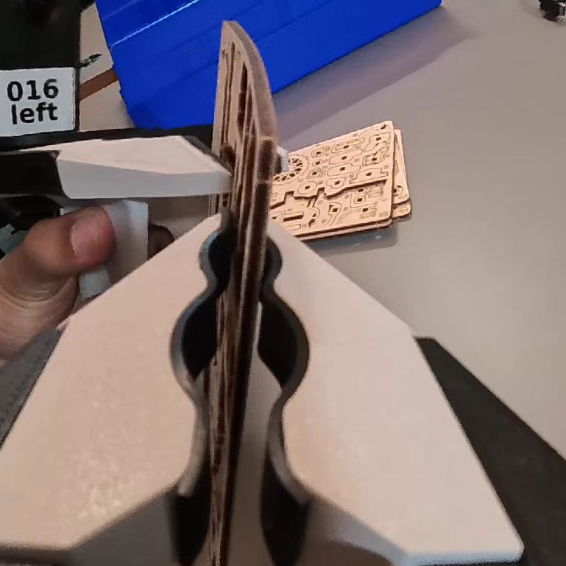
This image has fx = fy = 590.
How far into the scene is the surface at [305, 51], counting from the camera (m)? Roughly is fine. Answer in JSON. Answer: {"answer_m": 0.50}
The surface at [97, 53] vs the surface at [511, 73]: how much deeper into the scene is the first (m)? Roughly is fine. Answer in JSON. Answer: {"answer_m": 0.37}
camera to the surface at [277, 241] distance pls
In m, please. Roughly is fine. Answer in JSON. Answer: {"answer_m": 0.12}
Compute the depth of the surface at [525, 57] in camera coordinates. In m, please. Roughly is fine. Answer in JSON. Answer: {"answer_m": 0.42}
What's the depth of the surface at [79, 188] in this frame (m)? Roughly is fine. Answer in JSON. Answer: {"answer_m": 0.18}
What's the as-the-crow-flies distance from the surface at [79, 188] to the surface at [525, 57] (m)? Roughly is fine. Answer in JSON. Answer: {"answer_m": 0.35}
